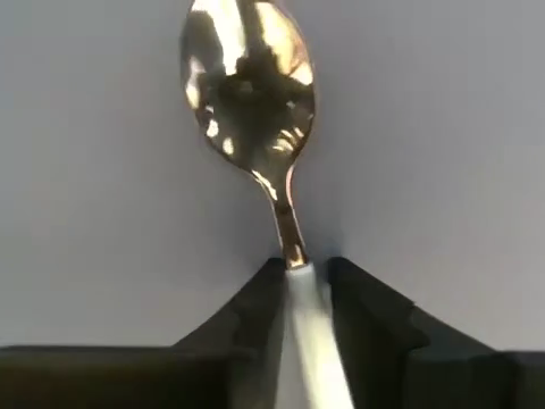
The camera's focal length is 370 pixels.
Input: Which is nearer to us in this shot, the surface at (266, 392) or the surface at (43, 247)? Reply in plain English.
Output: It's the surface at (266, 392).
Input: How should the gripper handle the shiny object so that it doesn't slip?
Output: Keep a steady grip on its handle and avoid tilting it suddenly.
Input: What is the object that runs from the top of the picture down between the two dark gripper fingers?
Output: It is a spoon with a shiny gold-coloured bowl.
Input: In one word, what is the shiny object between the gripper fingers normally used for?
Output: Eating
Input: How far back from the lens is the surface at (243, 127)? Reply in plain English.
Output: Approximately 0.075 metres.
